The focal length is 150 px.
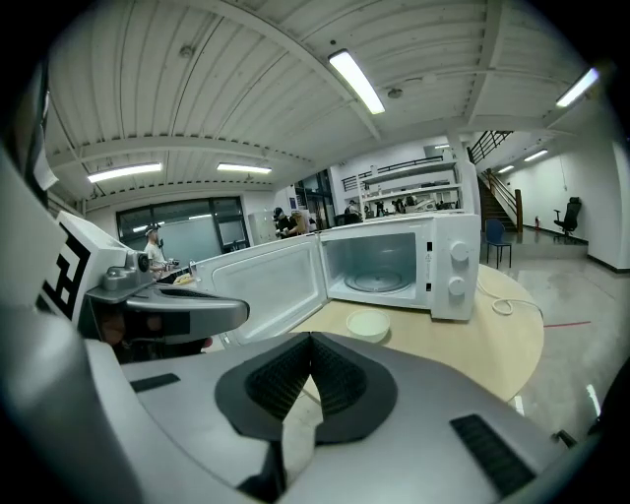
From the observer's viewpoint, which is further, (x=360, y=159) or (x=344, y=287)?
(x=360, y=159)

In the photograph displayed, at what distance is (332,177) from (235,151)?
411.4 cm

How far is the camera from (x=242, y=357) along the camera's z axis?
0.063m

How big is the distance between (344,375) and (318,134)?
138.63 inches

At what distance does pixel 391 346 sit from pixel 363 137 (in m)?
3.961

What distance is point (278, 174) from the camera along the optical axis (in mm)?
4201

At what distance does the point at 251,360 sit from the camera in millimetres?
62

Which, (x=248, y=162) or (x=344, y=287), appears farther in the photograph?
(x=248, y=162)

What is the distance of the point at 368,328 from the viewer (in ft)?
1.044

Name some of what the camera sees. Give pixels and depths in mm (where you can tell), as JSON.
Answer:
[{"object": "glass turntable", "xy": [376, 283]}, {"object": "bowl", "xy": [366, 324], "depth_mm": 329}]

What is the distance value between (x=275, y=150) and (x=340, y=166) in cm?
353.5

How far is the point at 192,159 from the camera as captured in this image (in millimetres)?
2156

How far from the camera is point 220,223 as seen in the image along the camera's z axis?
157.69 inches

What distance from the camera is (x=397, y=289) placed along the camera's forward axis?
0.416m

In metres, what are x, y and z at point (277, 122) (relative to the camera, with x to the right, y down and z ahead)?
(-0.589, -2.224, 1.937)

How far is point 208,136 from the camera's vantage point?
5.615 feet

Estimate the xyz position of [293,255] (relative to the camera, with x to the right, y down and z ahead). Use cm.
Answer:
(-5.5, -0.4, 43.1)

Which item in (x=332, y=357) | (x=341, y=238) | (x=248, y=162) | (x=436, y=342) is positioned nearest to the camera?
(x=332, y=357)
